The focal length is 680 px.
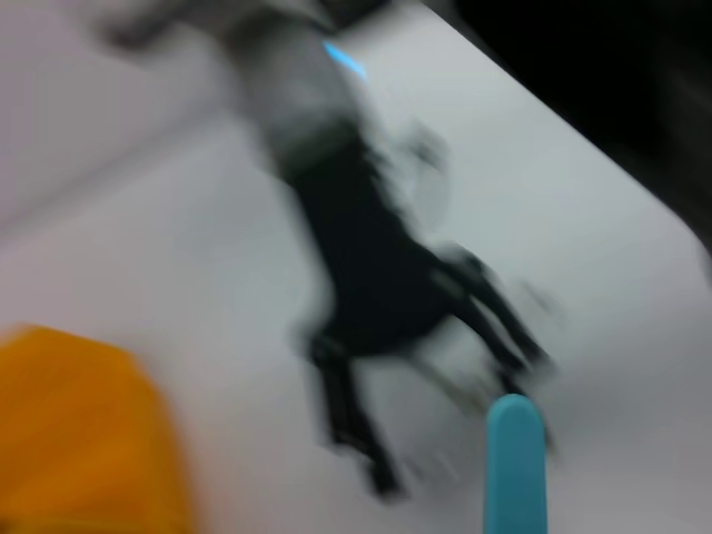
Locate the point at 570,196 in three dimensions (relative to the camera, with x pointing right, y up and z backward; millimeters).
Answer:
(160, 53, -493)

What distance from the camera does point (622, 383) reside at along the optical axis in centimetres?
40.1

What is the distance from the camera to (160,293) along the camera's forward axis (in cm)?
57.0

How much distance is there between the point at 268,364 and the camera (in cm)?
49.0

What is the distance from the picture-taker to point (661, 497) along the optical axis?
1.172 ft

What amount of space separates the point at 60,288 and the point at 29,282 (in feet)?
0.14

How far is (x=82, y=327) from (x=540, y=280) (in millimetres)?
373

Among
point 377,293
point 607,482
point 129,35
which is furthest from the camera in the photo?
point 129,35

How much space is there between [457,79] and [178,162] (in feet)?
0.92

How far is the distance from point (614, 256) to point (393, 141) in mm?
218

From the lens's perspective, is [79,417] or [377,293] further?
[79,417]

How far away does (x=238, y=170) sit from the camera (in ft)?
2.07

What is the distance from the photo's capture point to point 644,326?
0.42 meters

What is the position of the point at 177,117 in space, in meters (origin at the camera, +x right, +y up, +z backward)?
(-0.178, 0.159, -0.710)

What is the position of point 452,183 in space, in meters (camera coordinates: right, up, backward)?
(0.082, 0.069, -0.538)

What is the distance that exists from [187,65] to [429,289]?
1.533ft

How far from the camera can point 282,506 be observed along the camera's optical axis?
0.42 metres

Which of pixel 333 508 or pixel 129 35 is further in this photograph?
pixel 129 35

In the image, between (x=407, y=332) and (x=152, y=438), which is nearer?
(x=407, y=332)

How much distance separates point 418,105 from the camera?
23.81 inches

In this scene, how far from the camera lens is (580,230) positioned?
18.62 inches

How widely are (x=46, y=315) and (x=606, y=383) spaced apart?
46.1 cm

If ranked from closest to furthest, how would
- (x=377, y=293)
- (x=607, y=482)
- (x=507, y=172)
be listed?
(x=377, y=293) < (x=607, y=482) < (x=507, y=172)
